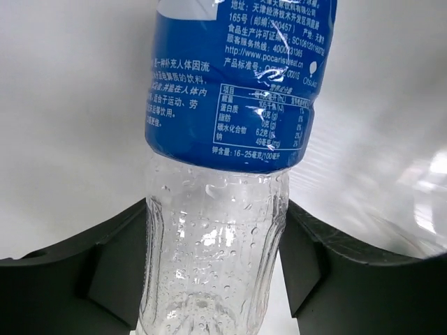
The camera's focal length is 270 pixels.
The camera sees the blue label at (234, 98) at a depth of 79mm.
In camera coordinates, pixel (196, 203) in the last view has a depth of 96mm.
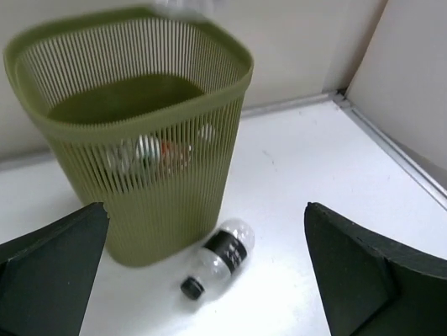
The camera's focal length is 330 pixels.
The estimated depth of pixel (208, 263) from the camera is 465mm.
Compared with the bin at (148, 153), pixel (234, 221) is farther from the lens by 181mm.
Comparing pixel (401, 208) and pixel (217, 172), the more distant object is pixel (401, 208).
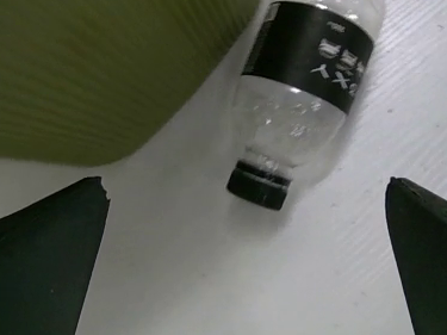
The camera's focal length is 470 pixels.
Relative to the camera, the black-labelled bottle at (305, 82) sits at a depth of 216mm.
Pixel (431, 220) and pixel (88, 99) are 157mm apart.
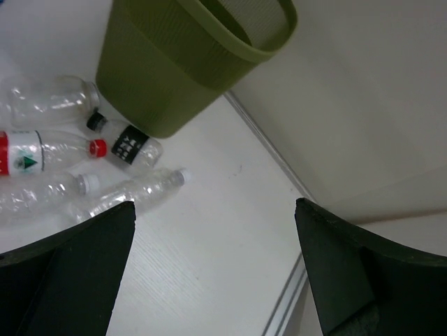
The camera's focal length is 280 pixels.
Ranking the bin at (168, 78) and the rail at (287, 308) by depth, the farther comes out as the rail.
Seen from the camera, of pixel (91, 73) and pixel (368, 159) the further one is pixel (368, 159).
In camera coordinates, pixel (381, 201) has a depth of 706mm.
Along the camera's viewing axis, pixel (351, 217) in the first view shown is 239mm out.
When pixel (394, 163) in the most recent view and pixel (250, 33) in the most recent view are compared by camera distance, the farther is pixel (394, 163) in the most recent view.
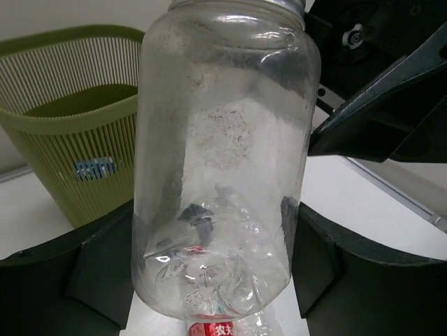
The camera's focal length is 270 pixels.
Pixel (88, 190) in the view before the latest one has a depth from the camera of 425mm.
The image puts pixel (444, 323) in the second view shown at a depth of 60mm.
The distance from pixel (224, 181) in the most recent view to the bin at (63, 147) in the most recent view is 265mm.
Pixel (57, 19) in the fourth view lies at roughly 529mm from the camera.
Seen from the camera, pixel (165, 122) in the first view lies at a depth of 86mm.
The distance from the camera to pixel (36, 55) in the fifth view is 407mm.
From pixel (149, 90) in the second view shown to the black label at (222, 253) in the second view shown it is 285mm.
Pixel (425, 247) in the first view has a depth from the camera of 262mm.
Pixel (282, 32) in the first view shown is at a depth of 77mm.
